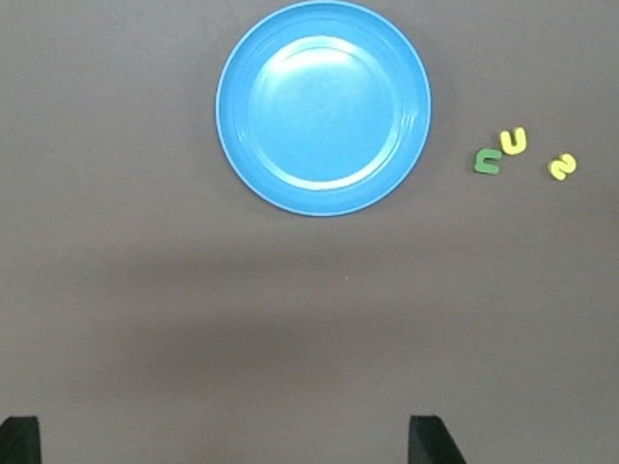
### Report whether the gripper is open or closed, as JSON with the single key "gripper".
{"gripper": "open"}

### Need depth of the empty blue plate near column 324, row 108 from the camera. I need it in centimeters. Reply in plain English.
That's 59 centimetres.

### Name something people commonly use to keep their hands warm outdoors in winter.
Gloves or mittens

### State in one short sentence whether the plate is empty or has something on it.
The plate is empty.

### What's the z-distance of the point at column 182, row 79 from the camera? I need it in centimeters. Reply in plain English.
Roughly 58 centimetres.

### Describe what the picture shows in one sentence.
A round blue plate lies on a plain grey-brown surface with one green and two yellow letter-like pieces to its right, and two dark gripper fingers show at the bottom edge.

